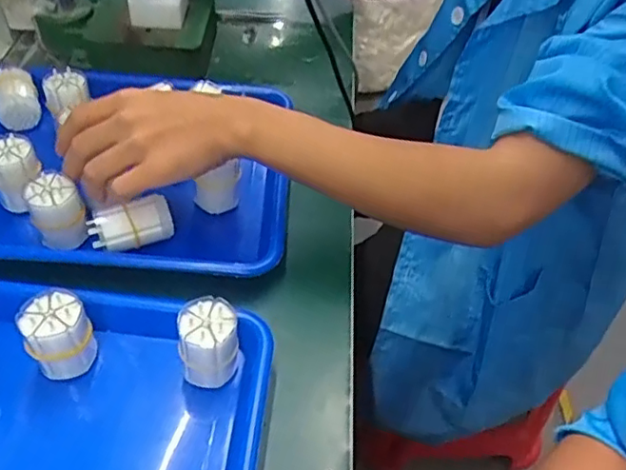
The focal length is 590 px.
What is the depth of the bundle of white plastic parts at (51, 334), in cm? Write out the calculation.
Endpoints: (39, 293), (76, 377)
Real size ≈ 6.3 cm
Apparent size = √((76 - 39)² + (377 - 293)²) = 92 px
Depth = focal length · real size / apparent size = 590 · 6.3 / 92 = 40.4 cm
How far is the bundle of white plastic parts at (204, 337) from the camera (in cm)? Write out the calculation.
Endpoints: (204, 296), (211, 389)
Real size ≈ 6.4 cm
Apparent size = √((211 - 204)² + (389 - 296)²) = 93 px
Depth = focal length · real size / apparent size = 590 · 6.4 / 93 = 40.6 cm
